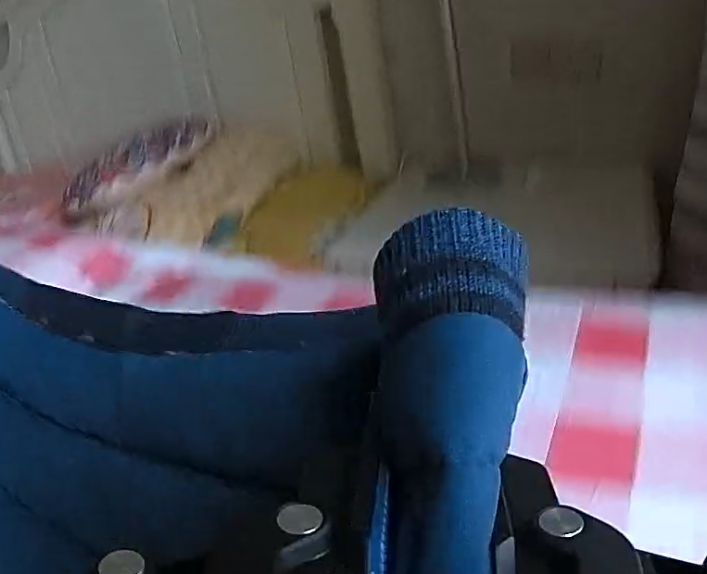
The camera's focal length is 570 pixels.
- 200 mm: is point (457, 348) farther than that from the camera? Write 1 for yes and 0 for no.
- 0
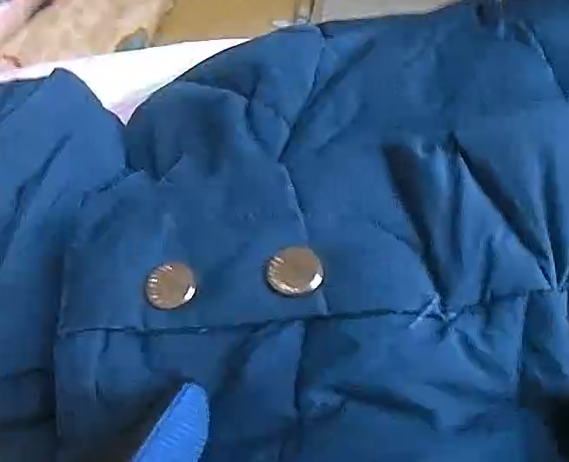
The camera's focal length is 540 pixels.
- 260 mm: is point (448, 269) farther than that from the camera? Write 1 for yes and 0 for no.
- 0
